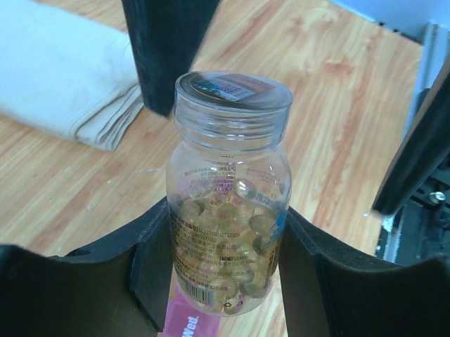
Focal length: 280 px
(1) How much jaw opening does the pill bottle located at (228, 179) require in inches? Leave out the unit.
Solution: 1.9
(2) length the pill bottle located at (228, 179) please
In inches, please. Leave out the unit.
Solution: 3.9
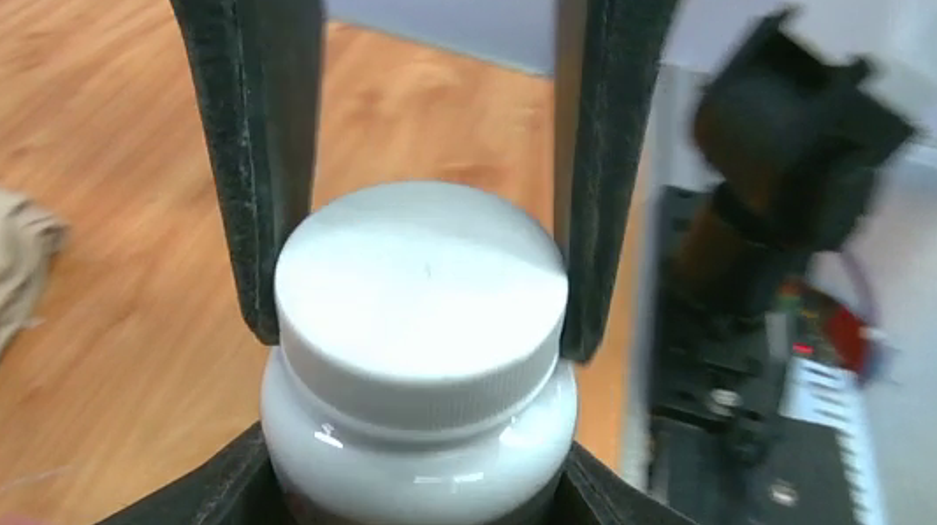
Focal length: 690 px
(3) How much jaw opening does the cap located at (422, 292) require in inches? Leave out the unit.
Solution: 1.4
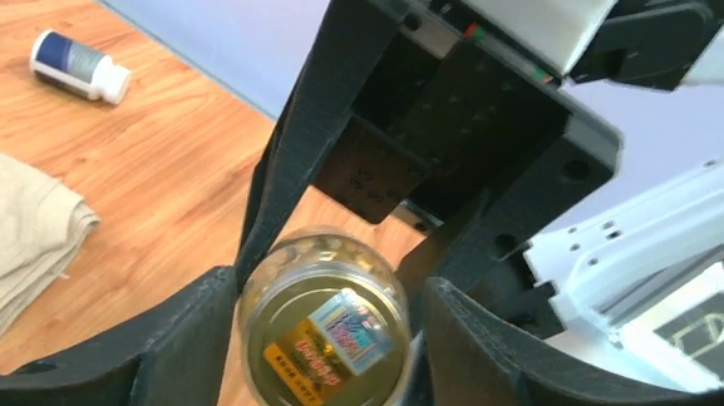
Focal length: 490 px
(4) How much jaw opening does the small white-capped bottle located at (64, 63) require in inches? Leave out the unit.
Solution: 2.0
